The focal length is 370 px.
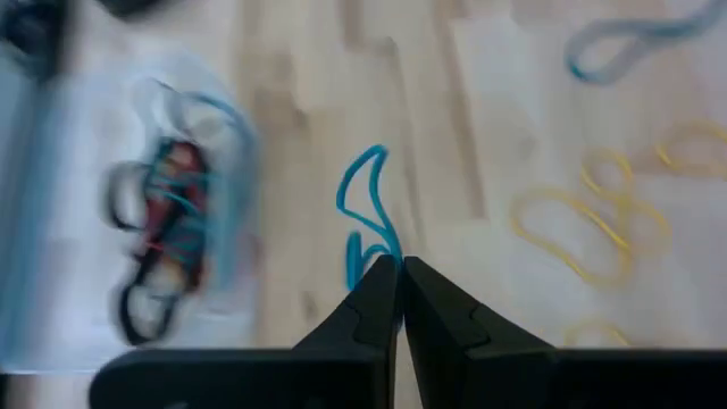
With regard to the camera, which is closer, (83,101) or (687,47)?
(687,47)

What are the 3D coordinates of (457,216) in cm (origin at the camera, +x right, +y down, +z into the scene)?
(5.9, 0.5, 23.9)

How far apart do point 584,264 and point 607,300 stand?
0.02 metres

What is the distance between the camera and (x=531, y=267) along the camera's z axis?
22.0cm

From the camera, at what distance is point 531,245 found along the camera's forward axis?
22.3 centimetres

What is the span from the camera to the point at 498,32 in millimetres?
262

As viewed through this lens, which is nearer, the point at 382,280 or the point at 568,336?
the point at 382,280

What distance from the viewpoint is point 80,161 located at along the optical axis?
35.0cm

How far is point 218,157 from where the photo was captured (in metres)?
0.30

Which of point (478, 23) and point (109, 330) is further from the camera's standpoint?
point (109, 330)

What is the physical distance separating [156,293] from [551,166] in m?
0.30

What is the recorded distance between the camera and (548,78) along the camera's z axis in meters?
0.24

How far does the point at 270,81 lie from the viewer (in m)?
0.31

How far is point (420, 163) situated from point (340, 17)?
0.15 meters

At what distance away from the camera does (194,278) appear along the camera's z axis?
0.26 meters

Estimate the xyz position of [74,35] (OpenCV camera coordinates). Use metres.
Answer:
(-0.321, -0.189, 0.399)

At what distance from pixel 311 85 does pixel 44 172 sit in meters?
0.29

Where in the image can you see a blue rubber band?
(366, 216)
